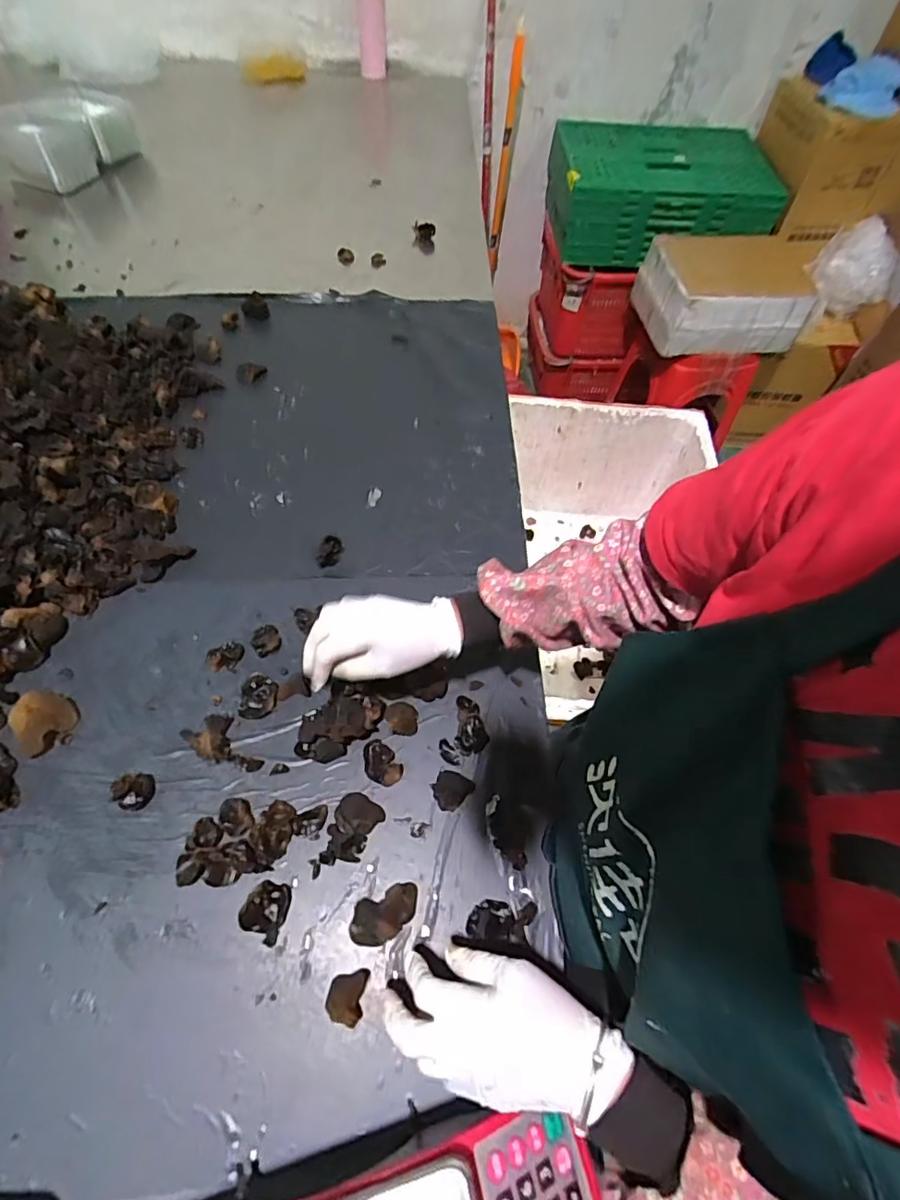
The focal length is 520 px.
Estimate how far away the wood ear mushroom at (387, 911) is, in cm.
45.4
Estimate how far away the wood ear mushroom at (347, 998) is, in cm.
42.2
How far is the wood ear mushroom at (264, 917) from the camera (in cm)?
45.2
